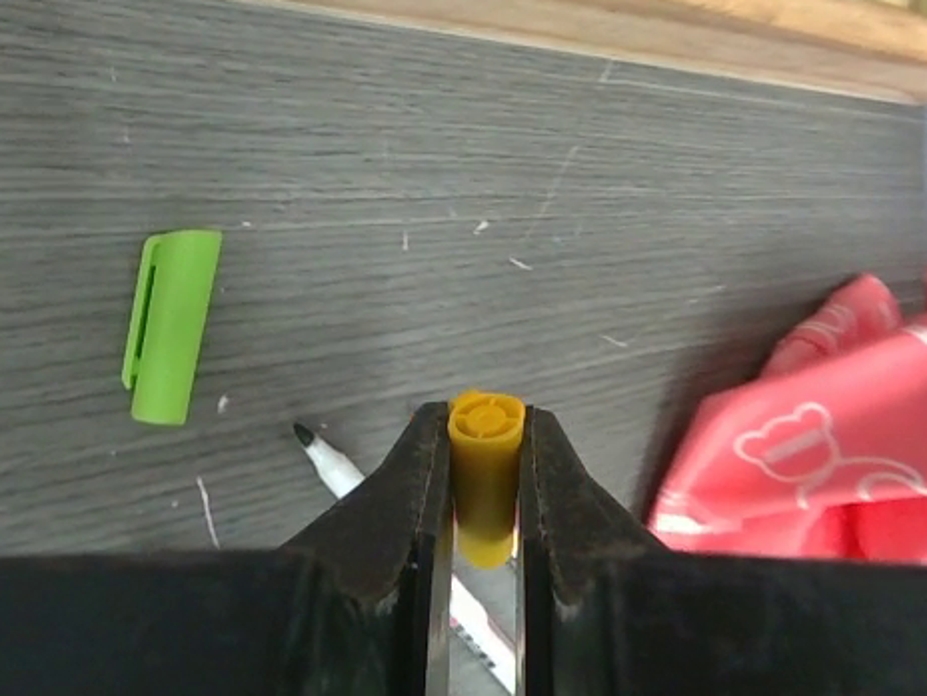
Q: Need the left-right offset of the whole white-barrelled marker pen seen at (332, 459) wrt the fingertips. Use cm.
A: left 3.6
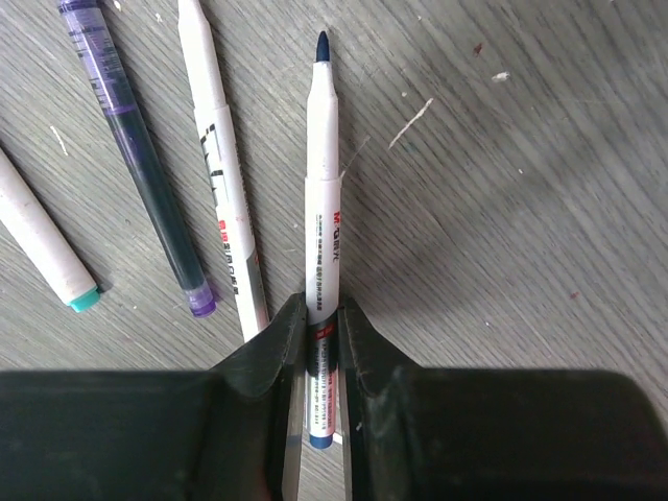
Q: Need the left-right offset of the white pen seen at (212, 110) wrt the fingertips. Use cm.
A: left 3.0
